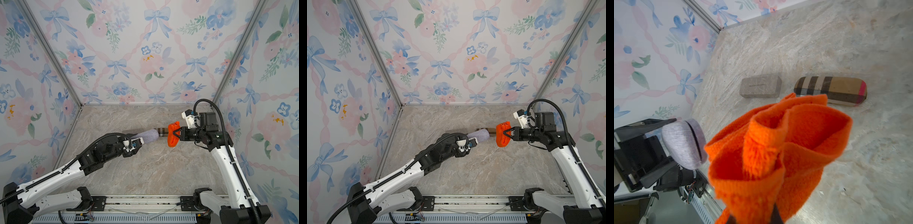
> The grey-brown box case near 760,86 or the plaid eyeglass case near 836,89: which one is farther away from the camera?
The grey-brown box case is the more distant one.
> Quick one: how much further out is pixel 770,12 than pixel 865,161 in meters? No need to be exact.
That's about 0.28 meters.
> Find the depth of pixel 893,94. (in meters) No need to be exact.
Close to 0.28 meters.
> Tell me the distance from the viewpoint to pixel 843,39. (in meters) No need to be exact.
That's 0.37 meters.
> What's the z-distance of pixel 683,107 from the camera in meters? No need to be exact.
It's roughly 0.74 meters from the lens.
